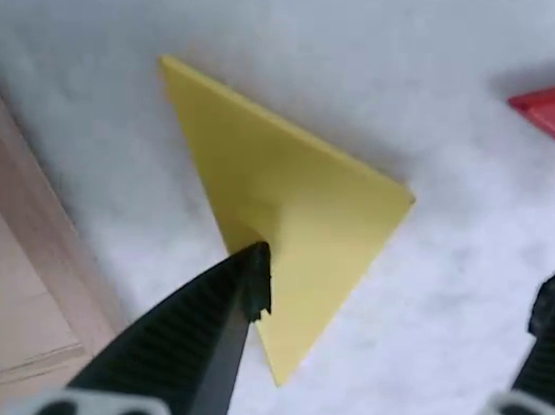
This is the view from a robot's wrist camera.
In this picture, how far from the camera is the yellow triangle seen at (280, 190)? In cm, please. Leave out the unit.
11.7
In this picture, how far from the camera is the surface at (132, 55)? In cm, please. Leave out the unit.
10.6
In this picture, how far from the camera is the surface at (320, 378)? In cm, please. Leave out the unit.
14.7
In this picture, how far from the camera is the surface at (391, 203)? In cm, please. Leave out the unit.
11.9
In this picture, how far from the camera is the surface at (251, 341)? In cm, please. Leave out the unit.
14.0
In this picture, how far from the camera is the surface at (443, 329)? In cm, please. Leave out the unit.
14.1
